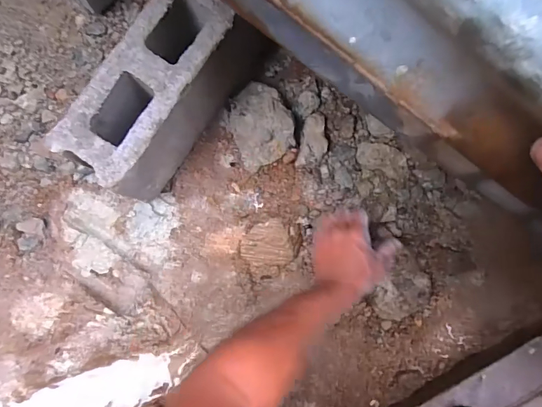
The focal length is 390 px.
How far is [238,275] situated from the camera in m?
0.631

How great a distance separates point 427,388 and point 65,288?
1.942ft

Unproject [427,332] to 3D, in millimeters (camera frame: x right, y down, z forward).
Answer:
(251, 207, 626)

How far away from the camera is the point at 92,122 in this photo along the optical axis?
0.449m

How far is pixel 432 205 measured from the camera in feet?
2.185

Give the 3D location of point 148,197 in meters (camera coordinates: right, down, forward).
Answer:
(-0.175, -0.009, 0.557)

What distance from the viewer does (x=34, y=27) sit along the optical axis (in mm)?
634

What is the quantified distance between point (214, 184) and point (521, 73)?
506 millimetres

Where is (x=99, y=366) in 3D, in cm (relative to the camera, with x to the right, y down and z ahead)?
(-27.2, 25.9, 61.9)

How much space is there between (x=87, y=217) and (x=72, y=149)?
0.733ft

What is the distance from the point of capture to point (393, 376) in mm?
605

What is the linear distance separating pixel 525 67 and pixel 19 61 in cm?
71.0

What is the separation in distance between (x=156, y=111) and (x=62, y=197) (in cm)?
28.7

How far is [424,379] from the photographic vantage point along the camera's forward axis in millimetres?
609

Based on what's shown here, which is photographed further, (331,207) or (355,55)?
(331,207)

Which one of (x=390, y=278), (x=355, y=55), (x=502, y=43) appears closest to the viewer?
(x=502, y=43)

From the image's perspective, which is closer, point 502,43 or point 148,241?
point 502,43

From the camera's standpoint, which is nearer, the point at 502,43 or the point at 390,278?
the point at 502,43

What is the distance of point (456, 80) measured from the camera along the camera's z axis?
8.46 inches

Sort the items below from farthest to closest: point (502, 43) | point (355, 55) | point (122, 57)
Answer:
point (122, 57) → point (355, 55) → point (502, 43)

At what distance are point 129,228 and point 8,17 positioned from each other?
0.395 meters

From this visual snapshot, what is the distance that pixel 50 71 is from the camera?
0.629 m

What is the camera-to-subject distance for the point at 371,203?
63.8cm
